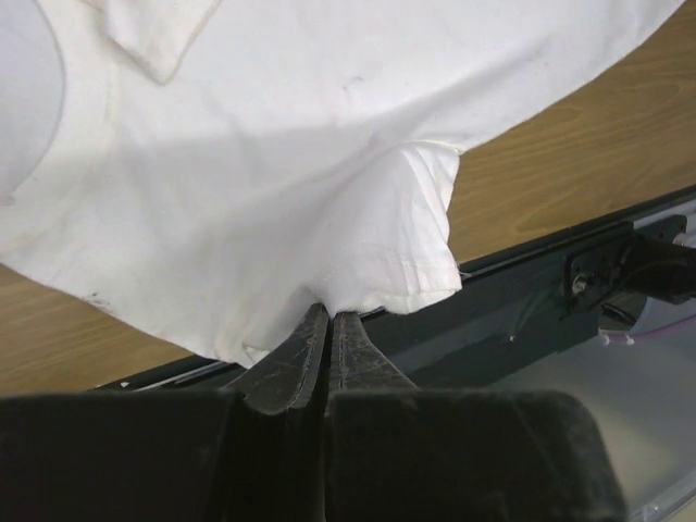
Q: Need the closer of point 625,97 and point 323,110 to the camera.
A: Point 323,110.
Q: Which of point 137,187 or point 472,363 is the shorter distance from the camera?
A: Point 137,187.
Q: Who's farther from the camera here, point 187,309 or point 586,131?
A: Point 586,131.
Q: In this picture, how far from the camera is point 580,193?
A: 43.1 cm.
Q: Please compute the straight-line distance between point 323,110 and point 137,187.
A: 13.2 cm.
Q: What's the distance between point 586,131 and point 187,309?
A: 39.7 cm.
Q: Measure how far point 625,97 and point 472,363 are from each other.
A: 30.9 cm.
